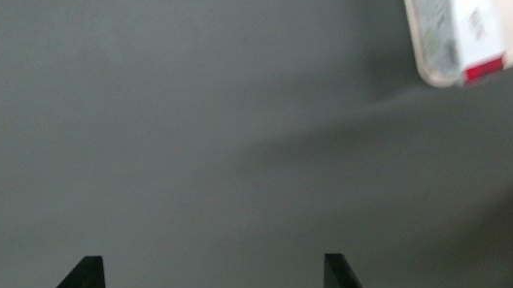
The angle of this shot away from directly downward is 17 deg.
